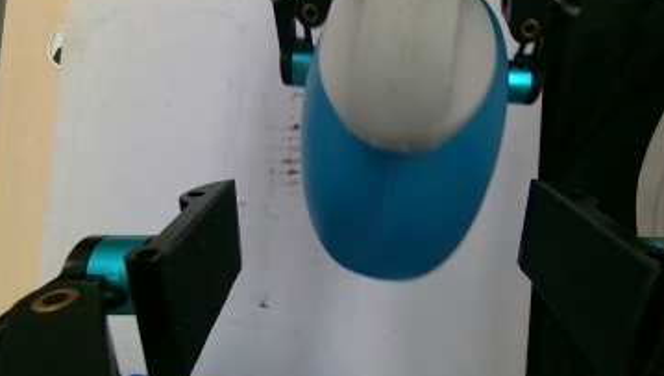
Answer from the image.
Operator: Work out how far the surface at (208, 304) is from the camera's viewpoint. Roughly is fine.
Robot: Around 9 cm
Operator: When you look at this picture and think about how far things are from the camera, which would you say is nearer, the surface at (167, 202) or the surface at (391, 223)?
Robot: The surface at (391, 223)
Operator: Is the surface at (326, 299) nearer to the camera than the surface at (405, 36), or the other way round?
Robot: The surface at (405, 36)
